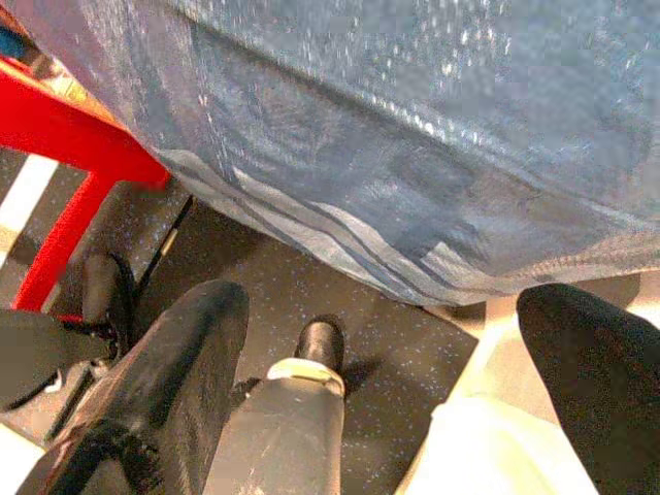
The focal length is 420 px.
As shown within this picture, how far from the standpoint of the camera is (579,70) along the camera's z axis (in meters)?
0.101

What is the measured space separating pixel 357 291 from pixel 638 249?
48.0 centimetres

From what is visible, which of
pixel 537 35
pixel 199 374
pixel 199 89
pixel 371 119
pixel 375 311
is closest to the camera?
pixel 199 374

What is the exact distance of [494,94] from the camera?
0.114 metres

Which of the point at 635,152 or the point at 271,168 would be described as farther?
the point at 271,168

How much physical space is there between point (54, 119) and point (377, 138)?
0.437 meters

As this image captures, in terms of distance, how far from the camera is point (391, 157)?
0.529 ft

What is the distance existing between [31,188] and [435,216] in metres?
0.692

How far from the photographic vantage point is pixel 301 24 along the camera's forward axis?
120mm

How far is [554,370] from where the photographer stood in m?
0.089

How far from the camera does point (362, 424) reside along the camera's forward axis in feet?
2.097

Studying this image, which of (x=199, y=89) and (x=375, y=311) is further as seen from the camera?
(x=375, y=311)

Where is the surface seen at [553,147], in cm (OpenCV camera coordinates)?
(6.5, -2.8, 12.1)

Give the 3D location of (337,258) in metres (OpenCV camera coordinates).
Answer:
(0.007, 0.013, 0.364)

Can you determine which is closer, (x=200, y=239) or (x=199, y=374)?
(x=199, y=374)

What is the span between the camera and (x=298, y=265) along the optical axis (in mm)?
631

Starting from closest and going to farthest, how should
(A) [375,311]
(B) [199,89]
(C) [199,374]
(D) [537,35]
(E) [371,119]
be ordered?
(C) [199,374], (D) [537,35], (E) [371,119], (B) [199,89], (A) [375,311]

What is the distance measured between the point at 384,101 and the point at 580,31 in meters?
0.054

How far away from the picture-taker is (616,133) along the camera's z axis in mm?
110

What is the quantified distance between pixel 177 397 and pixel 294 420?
0.526 feet

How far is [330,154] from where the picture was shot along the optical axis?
184mm

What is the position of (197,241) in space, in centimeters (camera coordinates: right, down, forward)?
(-20.3, -0.2, 63.9)

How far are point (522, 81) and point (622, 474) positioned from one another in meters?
0.089
